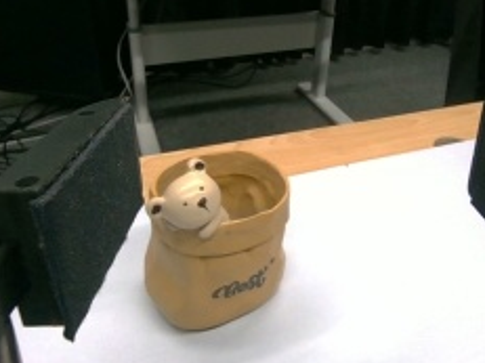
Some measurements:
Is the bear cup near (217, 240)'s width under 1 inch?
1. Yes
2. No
2
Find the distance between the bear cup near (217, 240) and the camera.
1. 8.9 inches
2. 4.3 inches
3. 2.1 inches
1
